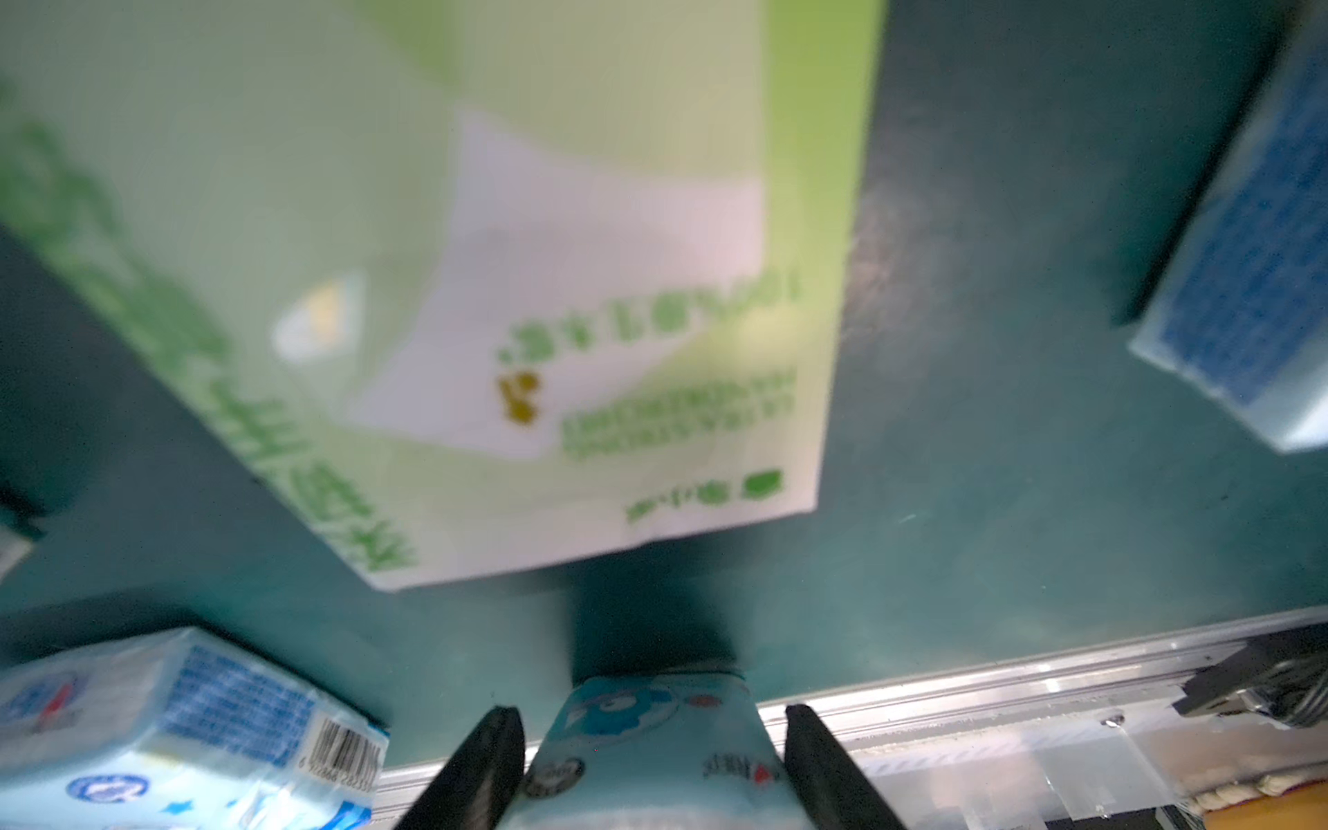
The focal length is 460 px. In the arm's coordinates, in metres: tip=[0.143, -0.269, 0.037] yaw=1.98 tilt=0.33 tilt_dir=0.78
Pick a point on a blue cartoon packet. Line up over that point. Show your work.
Blue cartoon packet: pixel (657, 750)
Where the gripper would land: (656, 708)
Error right in the image ~ -0.001 m
Error up in the image ~ -0.007 m
Image right, in the arm's axes = (cos(yaw), sin(yaw)) = (cos(1.98), sin(1.98)) = (-0.398, 0.917)
Image up, in the arm's axes = (-sin(yaw), cos(yaw)) = (-0.917, -0.398)
Move = error right * image right + error up * image up = -0.001 * (-0.398, 0.917) + (-0.007) * (-0.917, -0.398) = (0.007, 0.002) m
New position = tip + move = (0.143, -0.269) + (0.007, 0.002) = (0.150, -0.267) m
Length of the move = sqrt(0.007**2 + 0.002**2) = 0.007 m
Lined up already (within 0.02 m)? 0.007 < 0.02, so yes
